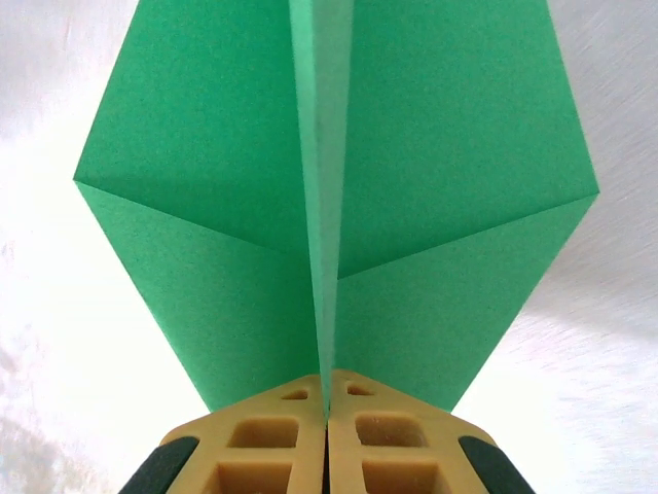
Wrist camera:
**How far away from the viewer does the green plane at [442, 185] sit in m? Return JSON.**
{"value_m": 0.09}

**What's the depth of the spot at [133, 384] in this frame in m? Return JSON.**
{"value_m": 0.17}

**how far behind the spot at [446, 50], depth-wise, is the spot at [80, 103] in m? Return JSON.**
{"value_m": 0.06}

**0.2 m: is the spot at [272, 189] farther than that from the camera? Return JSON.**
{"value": false}

